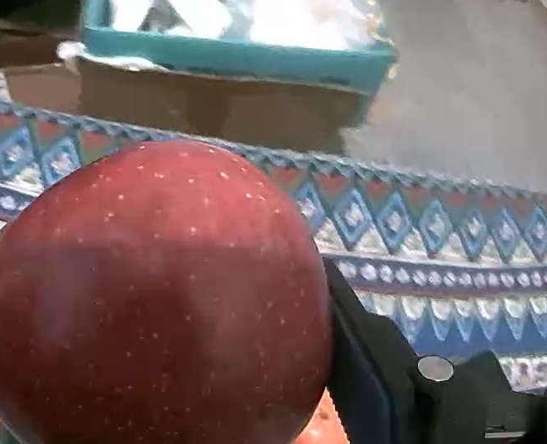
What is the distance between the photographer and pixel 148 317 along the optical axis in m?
0.077

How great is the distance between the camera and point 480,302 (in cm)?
38.2

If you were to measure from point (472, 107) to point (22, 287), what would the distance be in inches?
49.11

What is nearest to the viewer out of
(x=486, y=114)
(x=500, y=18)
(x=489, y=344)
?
(x=489, y=344)

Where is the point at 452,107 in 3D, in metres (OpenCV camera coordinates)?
(0.437, -0.251, 1.151)

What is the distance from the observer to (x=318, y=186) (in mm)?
385

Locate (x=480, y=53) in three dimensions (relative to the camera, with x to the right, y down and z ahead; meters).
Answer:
(0.620, -0.445, 1.337)

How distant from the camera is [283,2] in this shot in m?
0.550

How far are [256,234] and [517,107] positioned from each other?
1345 millimetres

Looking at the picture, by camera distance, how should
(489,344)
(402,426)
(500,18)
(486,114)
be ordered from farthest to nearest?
(500,18) > (486,114) > (489,344) > (402,426)

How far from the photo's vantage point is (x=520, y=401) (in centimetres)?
8.2

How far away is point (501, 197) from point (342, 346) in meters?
0.374

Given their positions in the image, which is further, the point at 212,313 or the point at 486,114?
the point at 486,114

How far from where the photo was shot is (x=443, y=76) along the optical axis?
3.989 ft

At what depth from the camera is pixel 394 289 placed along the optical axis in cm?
37.3

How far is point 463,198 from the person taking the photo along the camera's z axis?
1.342ft

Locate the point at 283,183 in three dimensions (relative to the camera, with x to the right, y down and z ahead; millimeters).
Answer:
(7, -28, 379)

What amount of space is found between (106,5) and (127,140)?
0.934 feet

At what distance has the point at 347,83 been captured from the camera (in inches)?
22.62

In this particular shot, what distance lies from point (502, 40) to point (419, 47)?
0.384 m

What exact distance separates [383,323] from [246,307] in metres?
0.031

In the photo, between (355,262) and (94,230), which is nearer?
(94,230)

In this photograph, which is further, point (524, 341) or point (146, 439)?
point (524, 341)
